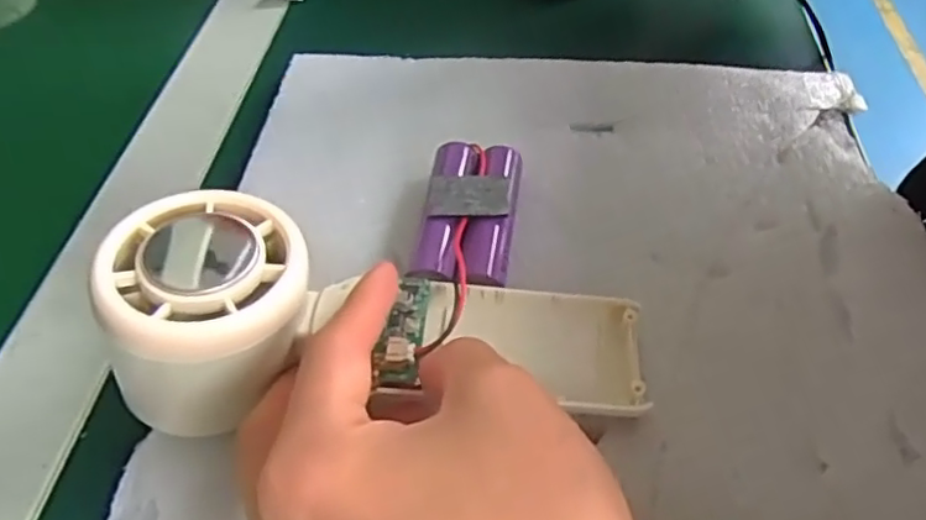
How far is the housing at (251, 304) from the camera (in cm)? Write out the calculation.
Edges: (100, 328), (633, 304)
Real span ≈ 16.8 cm
Span in pixels = sqrt((633 - 100)^2 + (328 - 304)^2) = 534 px
Focal length ≈ 740 px
Depth = focal length * real span / span in pixels = 740 * 16.8 / 534 = 23.3 cm
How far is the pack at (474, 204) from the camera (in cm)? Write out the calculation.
Edges: (470, 143), (450, 282)
Real span ≈ 5.4 cm
Span in pixels = sqrt((470 - 450)^2 + (282 - 143)^2) = 140 px
Depth = focal length * real span / span in pixels = 740 * 5.4 / 140 = 28.5 cm
